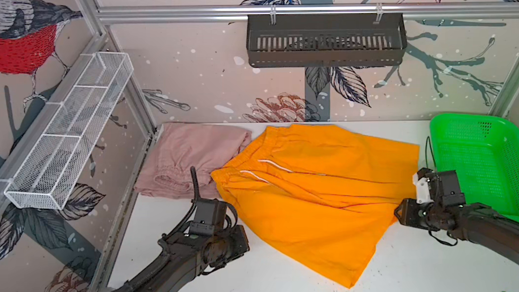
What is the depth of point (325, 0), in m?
0.958
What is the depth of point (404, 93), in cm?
119.4
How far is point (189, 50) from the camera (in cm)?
105.8
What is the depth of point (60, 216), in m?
0.834
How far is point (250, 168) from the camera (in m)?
1.087
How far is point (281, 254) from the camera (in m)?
0.930
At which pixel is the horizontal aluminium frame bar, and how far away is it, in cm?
(257, 13), 91.6 cm
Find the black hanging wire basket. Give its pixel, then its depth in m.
(291, 40), 1.076 m
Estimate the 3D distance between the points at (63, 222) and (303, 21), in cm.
76.8
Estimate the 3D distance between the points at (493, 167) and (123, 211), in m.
1.134
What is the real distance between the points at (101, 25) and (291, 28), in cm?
50.3
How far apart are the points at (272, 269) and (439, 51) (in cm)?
78.8
